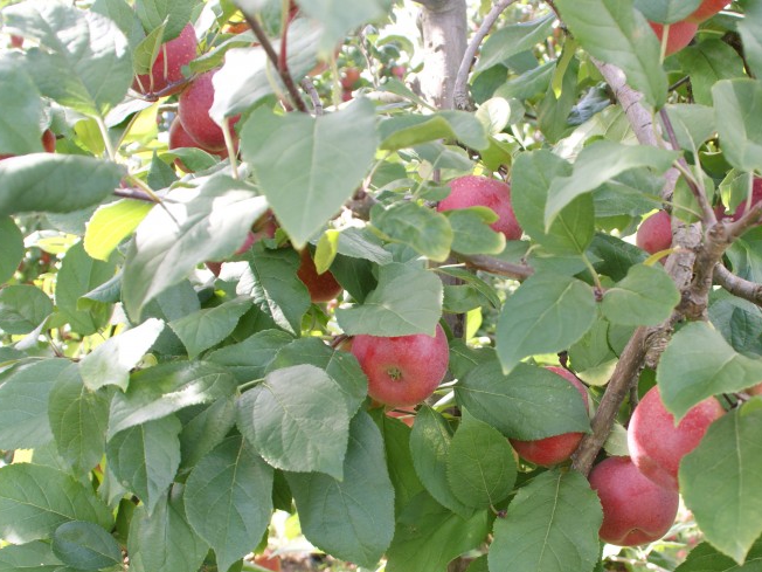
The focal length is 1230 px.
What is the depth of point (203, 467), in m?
0.803
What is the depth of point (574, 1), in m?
0.719
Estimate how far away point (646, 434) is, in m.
0.776
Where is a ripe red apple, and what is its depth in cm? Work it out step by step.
Location: (666, 436)
Opposite edges: (637, 466), (709, 398)
Size in pixels = √((709 − 637)² + (466 − 398)²) = 99 px
Physical size ≈ 6.2 cm
Distance from the camera = focal length × physical size / size in pixels = 1230 × 6.2 / 99 = 77.0 cm
